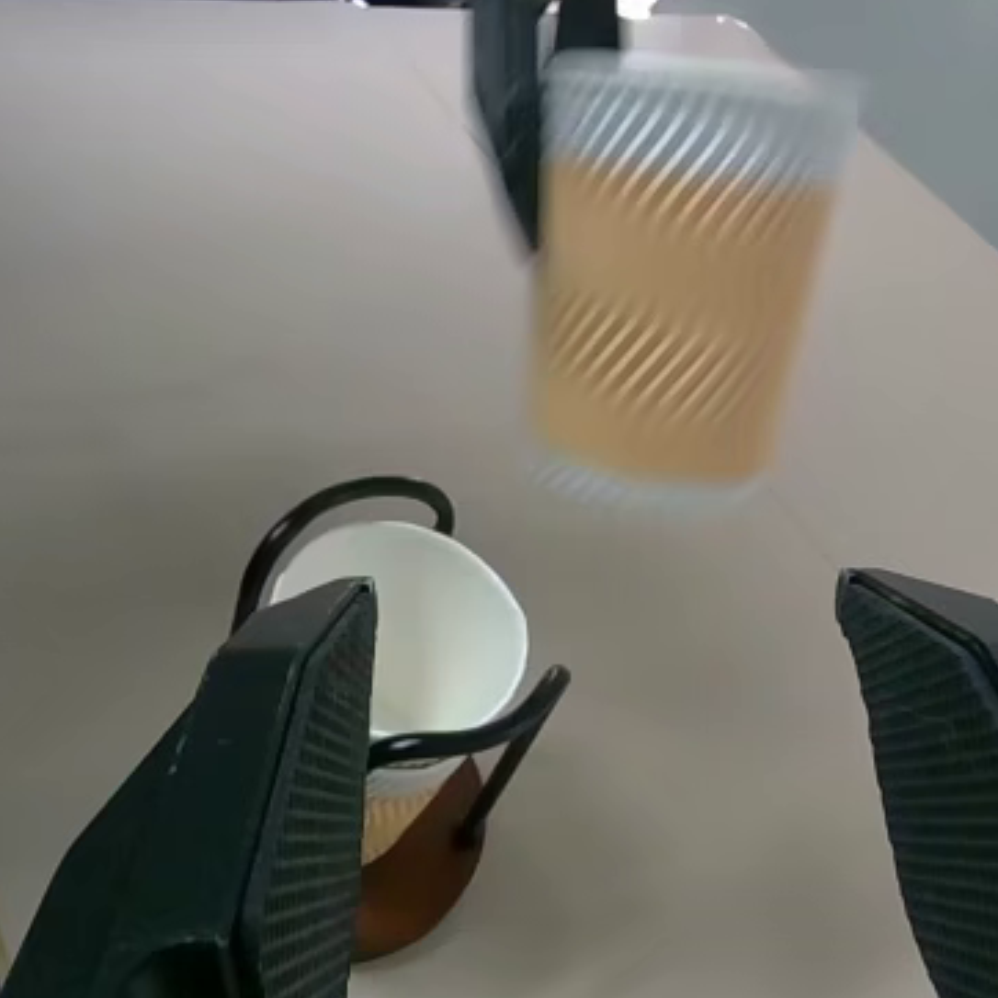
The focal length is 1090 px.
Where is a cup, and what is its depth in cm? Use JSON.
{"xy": [690, 175], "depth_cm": 21.5}
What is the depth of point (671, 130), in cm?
21.2
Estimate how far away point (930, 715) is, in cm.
8.5
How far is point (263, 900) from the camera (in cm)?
6.3
